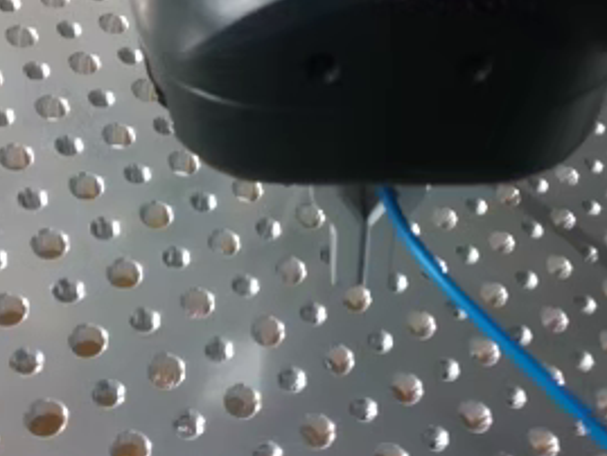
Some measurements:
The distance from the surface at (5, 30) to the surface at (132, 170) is 0.060 m.
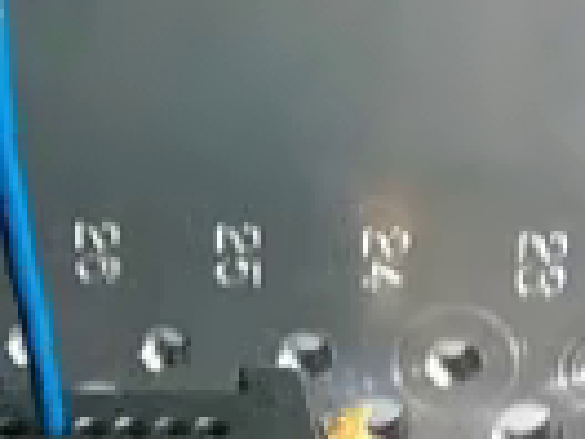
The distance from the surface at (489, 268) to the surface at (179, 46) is 0.051 m.
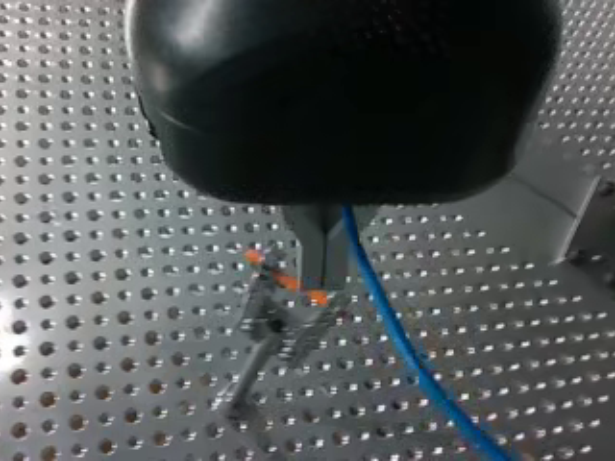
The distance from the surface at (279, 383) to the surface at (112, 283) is 0.116 m.
